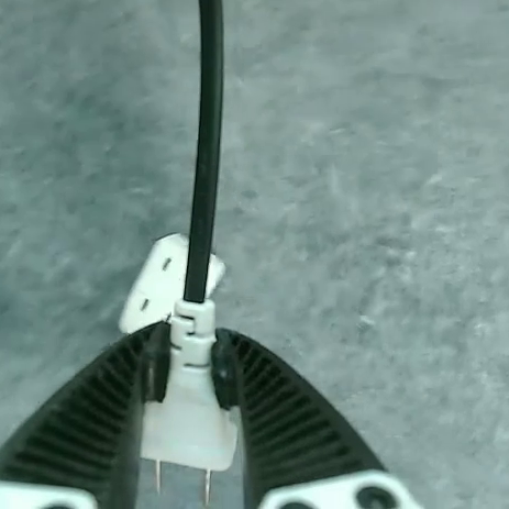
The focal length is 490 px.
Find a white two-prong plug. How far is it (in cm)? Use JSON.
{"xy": [187, 429], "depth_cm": 12.8}
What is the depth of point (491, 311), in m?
0.208
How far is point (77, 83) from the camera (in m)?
0.241
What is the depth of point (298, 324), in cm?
22.4
